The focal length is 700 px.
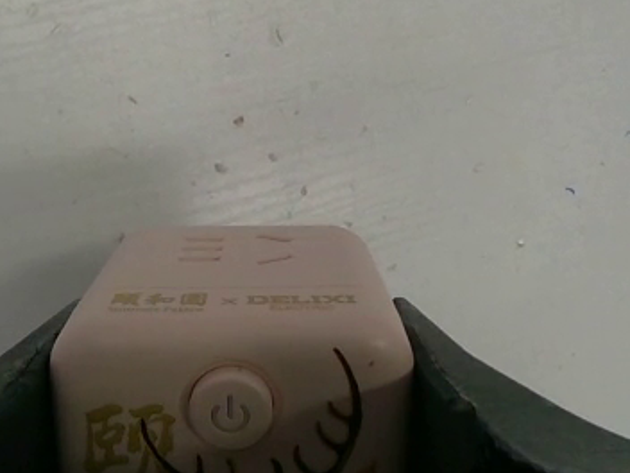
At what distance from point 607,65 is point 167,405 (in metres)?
0.240

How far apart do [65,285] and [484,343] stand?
0.156 meters

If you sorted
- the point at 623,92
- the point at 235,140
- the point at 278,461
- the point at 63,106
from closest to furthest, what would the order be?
the point at 278,461, the point at 63,106, the point at 235,140, the point at 623,92

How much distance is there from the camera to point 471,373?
0.103 m

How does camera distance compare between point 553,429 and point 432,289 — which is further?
point 432,289

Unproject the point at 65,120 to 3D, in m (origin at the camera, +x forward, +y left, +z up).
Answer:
(0.190, 0.070, 0.032)

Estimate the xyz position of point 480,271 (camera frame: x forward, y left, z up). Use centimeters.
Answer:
(26.4, -6.1, -1.3)

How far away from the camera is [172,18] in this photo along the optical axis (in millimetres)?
199

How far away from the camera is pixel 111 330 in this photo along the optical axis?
0.343 feet

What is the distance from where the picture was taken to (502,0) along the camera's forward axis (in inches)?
9.84

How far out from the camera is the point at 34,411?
4.01 inches

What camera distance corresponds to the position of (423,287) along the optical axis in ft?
0.832

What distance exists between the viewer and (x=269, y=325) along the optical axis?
107 millimetres

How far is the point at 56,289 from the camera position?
19.6cm

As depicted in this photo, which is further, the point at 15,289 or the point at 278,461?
the point at 15,289

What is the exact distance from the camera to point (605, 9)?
27.3 centimetres

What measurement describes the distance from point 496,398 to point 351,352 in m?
0.022

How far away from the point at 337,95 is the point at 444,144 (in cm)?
4.6

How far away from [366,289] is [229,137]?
4.11 inches

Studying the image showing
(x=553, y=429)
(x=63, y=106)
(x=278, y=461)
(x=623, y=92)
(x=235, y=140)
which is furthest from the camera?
(x=623, y=92)

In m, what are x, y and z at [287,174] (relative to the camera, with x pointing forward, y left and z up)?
(0.223, 0.009, 0.020)

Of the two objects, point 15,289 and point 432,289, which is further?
point 432,289
